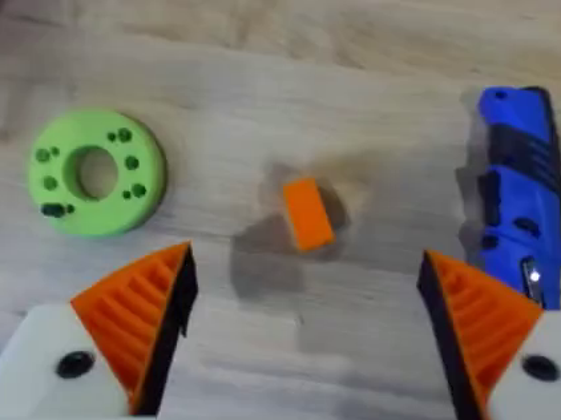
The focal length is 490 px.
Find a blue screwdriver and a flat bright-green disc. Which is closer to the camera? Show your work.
Blue screwdriver: pixel (517, 227), depth: about 30.8 cm
Flat bright-green disc: pixel (96, 173), depth: about 34.4 cm
Depths: 30.8 < 34.4
Closer: blue screwdriver
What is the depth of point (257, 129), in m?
0.344
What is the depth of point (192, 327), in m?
0.355
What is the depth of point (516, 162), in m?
0.308
